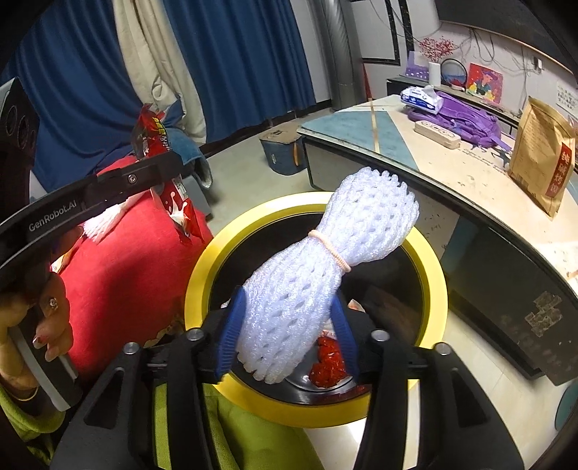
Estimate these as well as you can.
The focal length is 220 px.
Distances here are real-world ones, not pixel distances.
The vector from the point at x=332, y=362 to the point at x=461, y=172 has a length of 51.1 centimeters.
From where the picture was taken, the point at x=401, y=113 is about 69.3 centimeters away.
The camera depth at the point at x=438, y=126 is 51.4 centimeters.
From where the picture was taken, the point at x=229, y=333 is about 8.4 centimeters away.
The straight-line distance between the point at x=174, y=172 and the point at x=401, y=113 is 89.4 centimeters.
Looking through the camera, the point at x=461, y=172 is about 39.7 centimeters away.
Measured in 3D, the distance from the point at x=117, y=196 to the point at x=229, y=333 is 8.9 centimeters.
From where the picture was taken, the point at x=117, y=196 is about 8.9 centimeters away.
